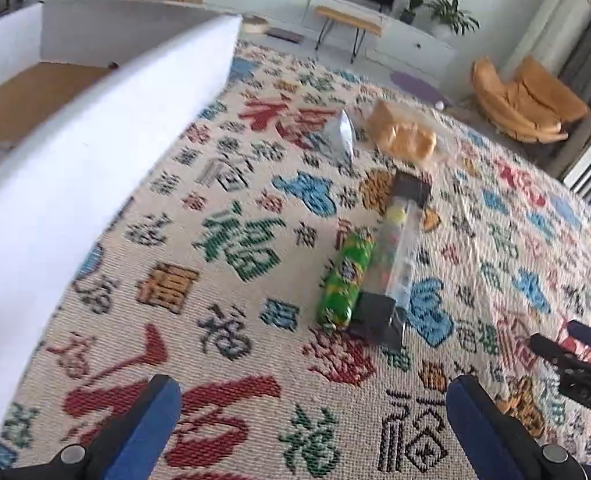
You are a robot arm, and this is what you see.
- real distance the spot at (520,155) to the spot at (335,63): 146 centimetres
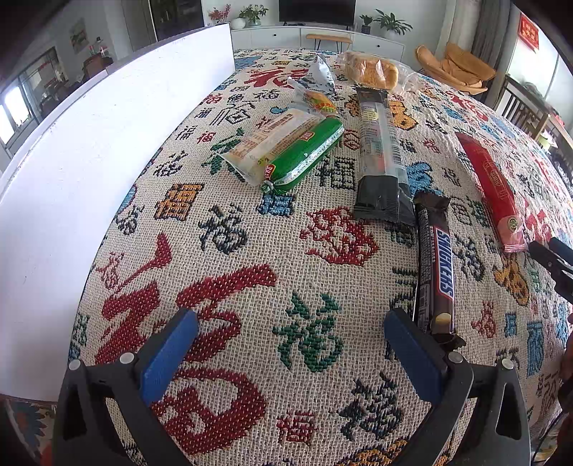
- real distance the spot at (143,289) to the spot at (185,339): 5 centimetres
